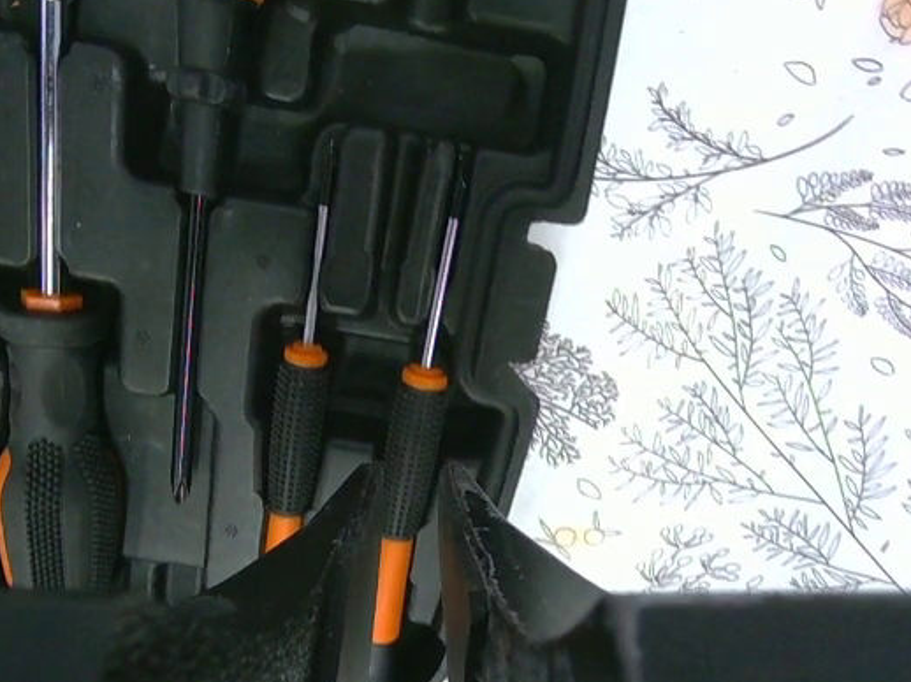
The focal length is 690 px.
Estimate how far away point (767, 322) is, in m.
0.19
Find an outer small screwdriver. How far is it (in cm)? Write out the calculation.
Location: (424, 389)
Endpoints: (375, 670), (461, 157)
Apparent span = √((461 - 375)² + (670 - 157)²) = 520 px
True span ≈ 13.7 cm
Depth = focal length × true span / apparent span = 690 × 13.7 / 520 = 18.2 cm
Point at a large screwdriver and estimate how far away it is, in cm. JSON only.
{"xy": [57, 480], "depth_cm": 17.2}
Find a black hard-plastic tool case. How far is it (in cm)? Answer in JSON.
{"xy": [408, 64], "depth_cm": 16.1}
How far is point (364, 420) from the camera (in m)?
0.18
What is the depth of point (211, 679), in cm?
3.7
